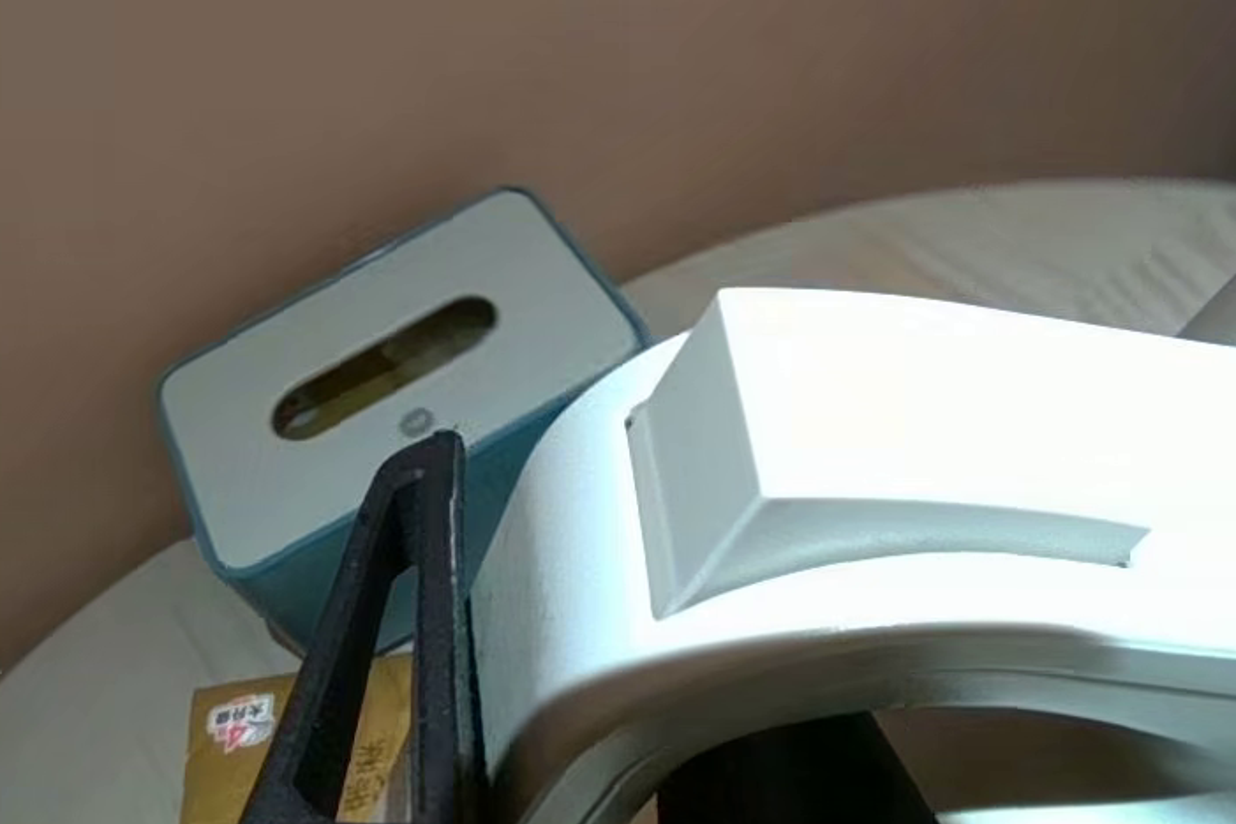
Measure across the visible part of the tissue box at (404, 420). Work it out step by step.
Real size ≈ 17.0 cm
Edge pixels: (198, 538), (620, 298)
Size in pixels = √((620 − 198)² + (538 − 298)²) = 485 px
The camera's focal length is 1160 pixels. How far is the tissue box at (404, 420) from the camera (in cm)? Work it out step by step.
Distance from the camera = focal length × real size ÷ size in pixels = 1160 × 17.0 ÷ 485 = 40.7 cm
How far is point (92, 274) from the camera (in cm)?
41.2
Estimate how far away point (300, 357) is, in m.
0.437
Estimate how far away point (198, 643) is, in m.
0.521
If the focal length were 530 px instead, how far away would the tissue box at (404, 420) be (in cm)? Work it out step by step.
Distance from the camera = focal length × real size ÷ size in pixels = 530 × 17.0 ÷ 485 = 18.6 cm
